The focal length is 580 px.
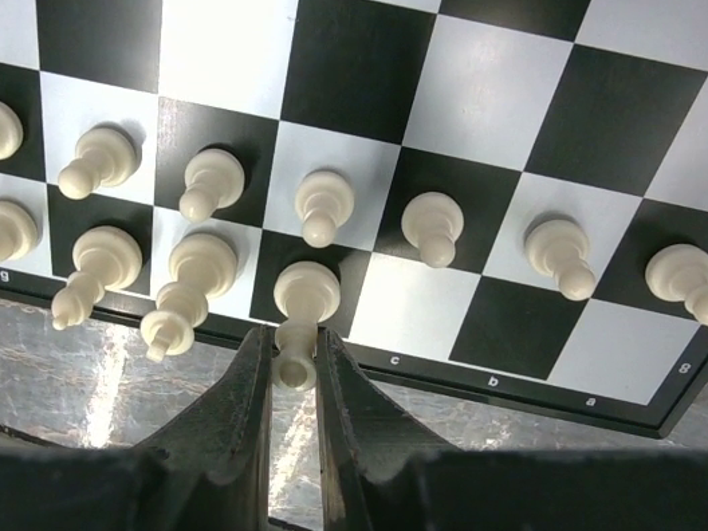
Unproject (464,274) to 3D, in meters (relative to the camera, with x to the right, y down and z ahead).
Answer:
(0.031, 0.003, 0.166)

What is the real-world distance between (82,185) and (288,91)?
55mm

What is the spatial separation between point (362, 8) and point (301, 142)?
3.5 cm

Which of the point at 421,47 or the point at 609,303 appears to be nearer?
the point at 421,47

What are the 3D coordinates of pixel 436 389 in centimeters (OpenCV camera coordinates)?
(2.6, 4.0, 18.9)

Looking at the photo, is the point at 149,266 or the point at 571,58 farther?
the point at 149,266

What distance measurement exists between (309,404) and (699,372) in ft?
0.417

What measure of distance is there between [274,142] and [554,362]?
107 mm

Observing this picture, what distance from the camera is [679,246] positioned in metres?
0.158

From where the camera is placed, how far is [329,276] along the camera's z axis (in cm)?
16.4

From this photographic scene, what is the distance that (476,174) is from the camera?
0.152 m

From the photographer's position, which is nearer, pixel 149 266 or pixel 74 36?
pixel 74 36

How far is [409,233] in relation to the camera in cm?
15.4

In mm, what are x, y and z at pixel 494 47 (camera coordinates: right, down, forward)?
(32, -50, 136)

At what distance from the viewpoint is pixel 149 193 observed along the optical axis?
15.7 centimetres

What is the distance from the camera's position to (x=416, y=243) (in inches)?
6.02

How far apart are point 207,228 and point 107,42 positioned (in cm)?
5.4

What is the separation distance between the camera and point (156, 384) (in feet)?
0.707

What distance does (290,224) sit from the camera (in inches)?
6.32

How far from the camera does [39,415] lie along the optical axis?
0.228 m
